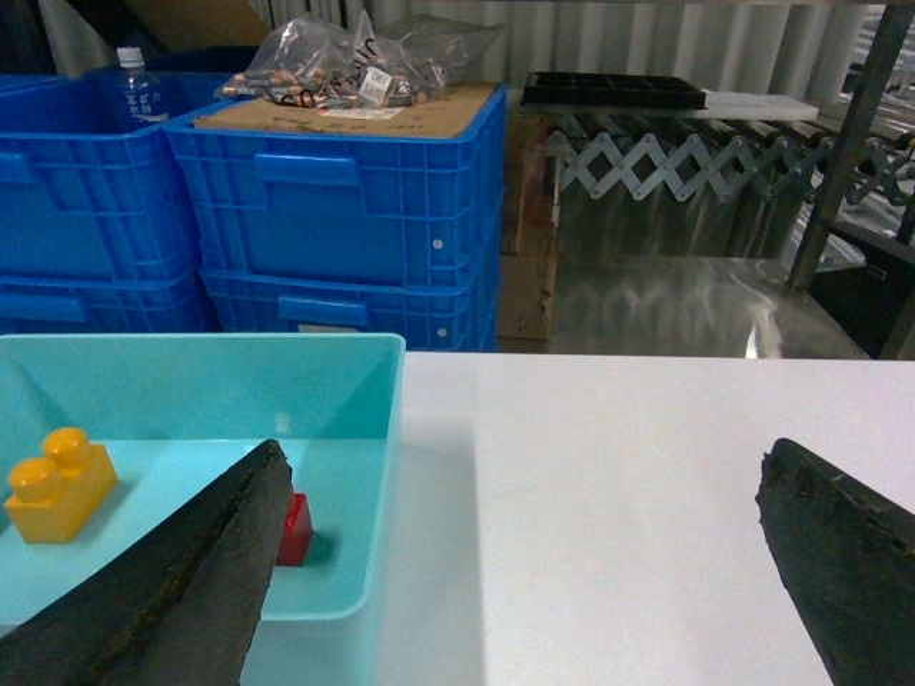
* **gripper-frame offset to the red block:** Left: 4.6 inches, down: 8.0 inches, forward: 7.0 inches
